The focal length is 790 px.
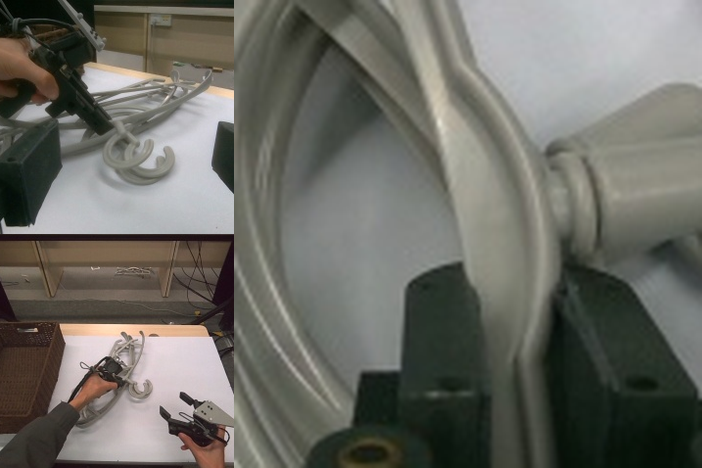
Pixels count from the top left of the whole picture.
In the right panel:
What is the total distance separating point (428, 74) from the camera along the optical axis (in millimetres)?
99

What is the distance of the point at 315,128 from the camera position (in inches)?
5.57

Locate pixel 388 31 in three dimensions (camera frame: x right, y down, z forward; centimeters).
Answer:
(-1.2, -2.9, 11.6)

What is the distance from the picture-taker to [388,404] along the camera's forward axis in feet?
0.282

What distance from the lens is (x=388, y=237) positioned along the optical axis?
5.38 inches

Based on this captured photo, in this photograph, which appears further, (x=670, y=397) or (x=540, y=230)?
(x=540, y=230)

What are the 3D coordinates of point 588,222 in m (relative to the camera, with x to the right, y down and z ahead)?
(0.014, -0.001, 0.095)

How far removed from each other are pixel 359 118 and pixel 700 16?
0.069 meters

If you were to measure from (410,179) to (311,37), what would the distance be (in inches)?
1.19

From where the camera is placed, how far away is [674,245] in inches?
5.02

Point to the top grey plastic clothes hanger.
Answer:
[504, 234]

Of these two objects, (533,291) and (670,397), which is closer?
(670,397)

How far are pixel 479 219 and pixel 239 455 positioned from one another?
1.62 inches

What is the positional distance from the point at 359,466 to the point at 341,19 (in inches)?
2.83

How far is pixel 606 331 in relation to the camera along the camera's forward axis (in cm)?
8.5

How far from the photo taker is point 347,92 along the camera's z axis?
5.55 inches

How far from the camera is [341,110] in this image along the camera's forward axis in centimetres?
14.2

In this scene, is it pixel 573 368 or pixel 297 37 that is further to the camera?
pixel 297 37
